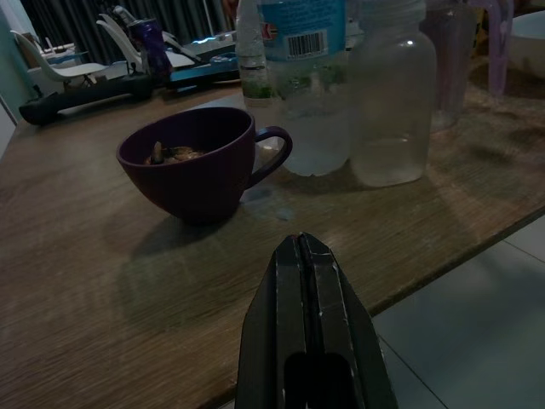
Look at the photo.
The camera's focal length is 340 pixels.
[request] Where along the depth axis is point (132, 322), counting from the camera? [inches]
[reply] approximately 7.1 inches
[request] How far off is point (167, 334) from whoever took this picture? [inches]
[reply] approximately 6.4 inches
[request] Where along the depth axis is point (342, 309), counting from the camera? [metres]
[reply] approximately 0.073 metres
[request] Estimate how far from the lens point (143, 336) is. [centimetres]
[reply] approximately 16.9 centimetres
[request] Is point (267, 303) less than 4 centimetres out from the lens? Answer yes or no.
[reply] no
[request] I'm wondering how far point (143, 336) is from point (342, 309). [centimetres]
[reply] approximately 13.3 centimetres
